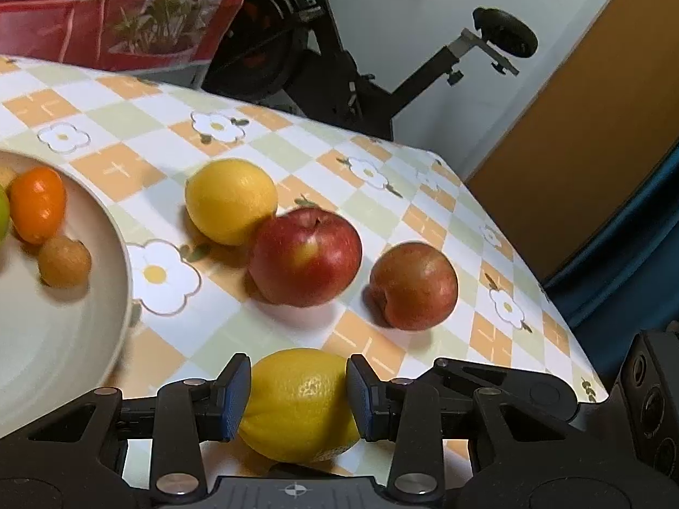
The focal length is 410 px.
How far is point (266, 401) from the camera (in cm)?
15.3
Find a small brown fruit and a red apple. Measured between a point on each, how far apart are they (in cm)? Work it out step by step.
Small brown fruit: at (65, 261), depth ≈ 17.6 cm
Red apple: at (305, 256), depth ≈ 22.3 cm
Gap in the image plane ≈ 11.8 cm
Depth gap = 22.3 − 17.6 = 4.7 cm
Distance = √(gap in the image plane² + depth gap²) = √(11.8² + 4.7²) = 12.7 cm
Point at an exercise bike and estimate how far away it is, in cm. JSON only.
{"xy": [263, 56], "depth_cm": 122.0}
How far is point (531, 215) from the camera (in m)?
0.81
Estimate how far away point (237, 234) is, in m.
0.24
